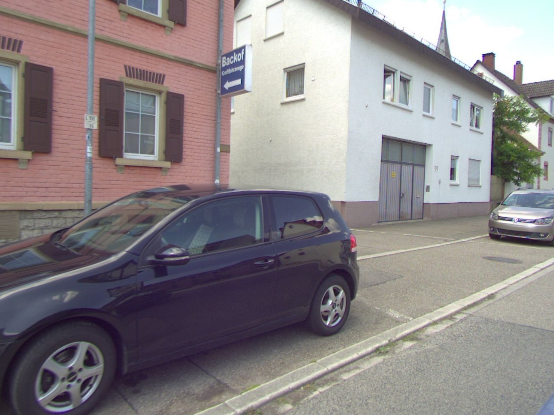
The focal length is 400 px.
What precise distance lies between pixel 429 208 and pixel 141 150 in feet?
46.6

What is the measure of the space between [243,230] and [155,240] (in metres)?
1.11

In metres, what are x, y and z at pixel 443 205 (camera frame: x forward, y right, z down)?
(19.41, 7.84, -0.10)

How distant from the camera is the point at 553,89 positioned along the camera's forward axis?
32.8 m

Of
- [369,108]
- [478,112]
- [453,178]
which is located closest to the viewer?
[369,108]

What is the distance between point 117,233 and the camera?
376 cm

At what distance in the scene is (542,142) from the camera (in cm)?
3114

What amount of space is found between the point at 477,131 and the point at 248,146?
13.0 m

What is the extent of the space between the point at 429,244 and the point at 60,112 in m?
9.12

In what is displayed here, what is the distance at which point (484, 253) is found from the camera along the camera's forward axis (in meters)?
9.77

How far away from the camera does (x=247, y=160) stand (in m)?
17.5

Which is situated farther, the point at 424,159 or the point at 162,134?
the point at 424,159

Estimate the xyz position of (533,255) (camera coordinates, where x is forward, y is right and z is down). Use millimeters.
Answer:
(9886, 6065, 1084)

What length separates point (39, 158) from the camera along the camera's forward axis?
276 inches

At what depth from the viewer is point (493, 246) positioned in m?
11.0

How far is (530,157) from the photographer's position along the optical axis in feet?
82.6

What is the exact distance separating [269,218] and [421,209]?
16.3 metres

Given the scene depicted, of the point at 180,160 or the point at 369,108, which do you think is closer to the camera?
the point at 180,160

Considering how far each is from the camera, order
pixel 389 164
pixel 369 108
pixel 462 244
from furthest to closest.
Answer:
pixel 389 164 → pixel 369 108 → pixel 462 244

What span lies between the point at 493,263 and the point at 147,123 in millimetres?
7937

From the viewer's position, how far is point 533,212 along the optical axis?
470 inches

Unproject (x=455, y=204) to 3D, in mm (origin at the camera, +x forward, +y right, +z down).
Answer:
(20519, 8913, -143)

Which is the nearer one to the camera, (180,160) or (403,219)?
(180,160)
